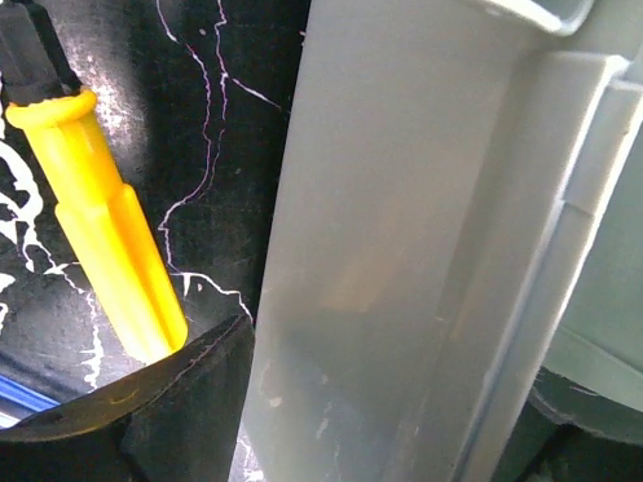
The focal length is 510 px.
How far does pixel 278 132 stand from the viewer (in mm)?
162

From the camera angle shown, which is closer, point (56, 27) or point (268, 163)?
point (56, 27)

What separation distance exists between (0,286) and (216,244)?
2.35 inches

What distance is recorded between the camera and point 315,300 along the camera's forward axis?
14.1cm

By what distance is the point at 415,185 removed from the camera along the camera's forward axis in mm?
98

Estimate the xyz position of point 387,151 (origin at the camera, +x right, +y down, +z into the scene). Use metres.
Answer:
(0.014, -0.019, 0.107)

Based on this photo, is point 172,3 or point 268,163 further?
point 268,163

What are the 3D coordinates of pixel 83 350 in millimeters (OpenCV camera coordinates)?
(-73, 34, 158)

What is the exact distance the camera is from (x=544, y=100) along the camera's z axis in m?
0.071

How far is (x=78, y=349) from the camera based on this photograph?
15.7 centimetres

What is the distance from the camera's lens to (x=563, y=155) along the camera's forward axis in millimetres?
68

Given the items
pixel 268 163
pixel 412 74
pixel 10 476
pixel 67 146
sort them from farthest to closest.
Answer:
pixel 268 163 > pixel 67 146 > pixel 412 74 > pixel 10 476

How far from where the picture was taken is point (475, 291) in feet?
0.271

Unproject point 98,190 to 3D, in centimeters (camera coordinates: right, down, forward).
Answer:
(-5.4, -1.2, 12.6)

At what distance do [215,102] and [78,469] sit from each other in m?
0.111

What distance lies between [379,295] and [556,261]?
46 mm

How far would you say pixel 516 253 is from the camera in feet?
0.244

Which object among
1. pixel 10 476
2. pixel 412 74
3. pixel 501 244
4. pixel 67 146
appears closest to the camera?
pixel 10 476

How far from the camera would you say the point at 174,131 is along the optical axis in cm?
14.6

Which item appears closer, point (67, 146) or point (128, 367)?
point (67, 146)

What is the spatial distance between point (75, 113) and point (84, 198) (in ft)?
0.066

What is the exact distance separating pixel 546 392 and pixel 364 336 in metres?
0.043

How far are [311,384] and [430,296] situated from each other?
63 millimetres
